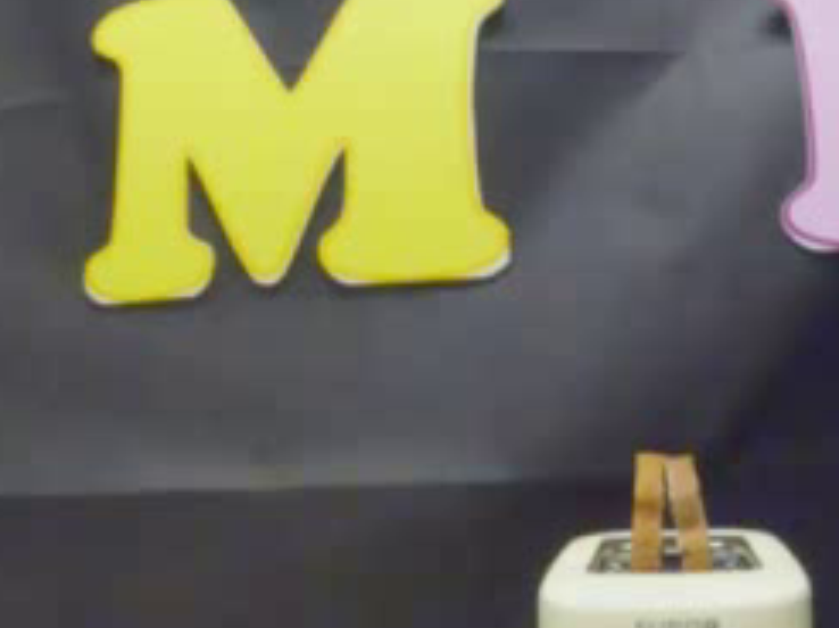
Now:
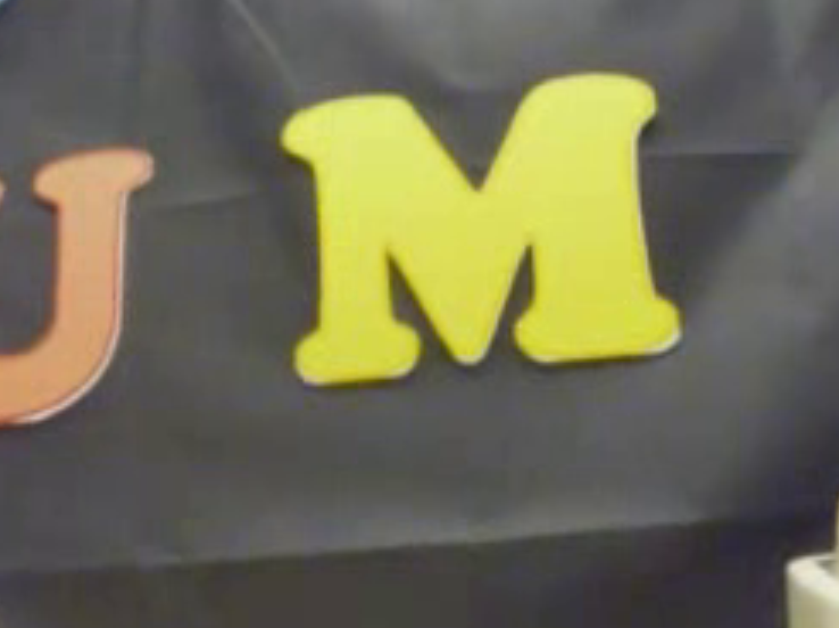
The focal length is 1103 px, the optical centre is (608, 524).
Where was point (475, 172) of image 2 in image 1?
[290, 70]
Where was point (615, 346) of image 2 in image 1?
[432, 268]
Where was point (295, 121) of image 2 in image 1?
[108, 19]
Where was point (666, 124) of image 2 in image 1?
[515, 16]
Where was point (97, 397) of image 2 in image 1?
out of view
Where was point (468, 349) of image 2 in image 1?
[267, 268]
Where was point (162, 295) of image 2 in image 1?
out of view
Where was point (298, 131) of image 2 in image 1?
[109, 30]
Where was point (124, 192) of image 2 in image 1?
out of view
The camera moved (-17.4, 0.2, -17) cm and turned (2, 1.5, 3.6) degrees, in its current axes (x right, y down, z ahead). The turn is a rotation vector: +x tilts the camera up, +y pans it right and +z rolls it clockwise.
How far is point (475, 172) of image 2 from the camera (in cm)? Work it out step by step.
Same point in image 1: (290, 70)
Lens distortion: too large to triangulate
Estimated depth ≈ 94.8 cm
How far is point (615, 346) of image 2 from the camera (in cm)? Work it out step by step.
Same point in image 1: (432, 268)
Lens distortion: too large to triangulate
Estimated depth ≈ 95.9 cm
